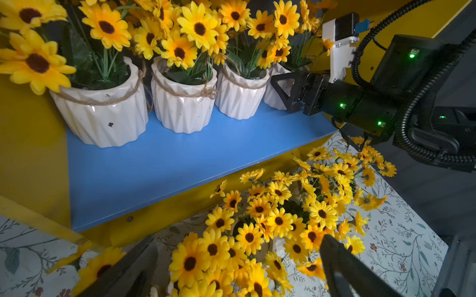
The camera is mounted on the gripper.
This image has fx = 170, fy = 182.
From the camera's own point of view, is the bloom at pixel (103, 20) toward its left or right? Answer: left
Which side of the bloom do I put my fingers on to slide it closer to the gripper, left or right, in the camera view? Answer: left
